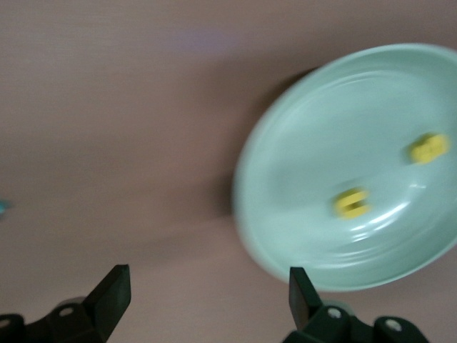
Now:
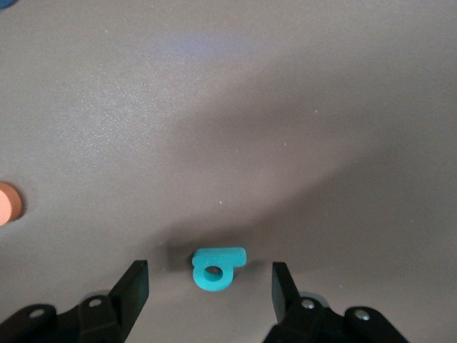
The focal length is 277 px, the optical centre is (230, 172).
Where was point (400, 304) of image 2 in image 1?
[128, 256]
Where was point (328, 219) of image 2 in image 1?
[68, 191]
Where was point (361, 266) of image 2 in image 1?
[97, 227]
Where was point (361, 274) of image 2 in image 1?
[98, 232]
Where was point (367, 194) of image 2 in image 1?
[97, 178]
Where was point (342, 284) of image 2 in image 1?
[84, 237]
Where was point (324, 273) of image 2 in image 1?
[69, 227]
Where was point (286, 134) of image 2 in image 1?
[29, 123]
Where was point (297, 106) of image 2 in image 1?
[36, 103]
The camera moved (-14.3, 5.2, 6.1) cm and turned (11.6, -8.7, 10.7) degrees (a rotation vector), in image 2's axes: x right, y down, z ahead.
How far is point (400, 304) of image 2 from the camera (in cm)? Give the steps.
Same point in image 1: (128, 256)
Lens distortion: small
With the camera's turn undone = (128, 256) rotated by (-11.6, 8.7, -10.7) degrees = (190, 332)
Shift in x = 190 - 400 = -210 px
Pixels from centre = 190 - 230 = -40 px
Depth = (focal length * move right - pixels from centre * move ahead) / shift = (277 * (-14.3) - (-40) * 6.1) / (-210) = (-3961.1 - (-244)) / (-210) = -3717.1 / (-210) = 17.7 cm
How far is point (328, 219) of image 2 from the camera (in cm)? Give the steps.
Same point in image 1: (68, 191)
Lens distortion: small
With the camera's turn undone = (68, 191) rotated by (-11.6, 8.7, -10.7) degrees = (126, 271)
Shift in x = 126 - 328 = -202 px
Pixels from centre = 126 - 230 = -104 px
Depth = (focal length * move right - pixels from centre * move ahead) / shift = (277 * (-14.3) - (-104) * 6.1) / (-202) = (-3961.1 - (-634.4)) / (-202) = -3326.7 / (-202) = 16.5 cm
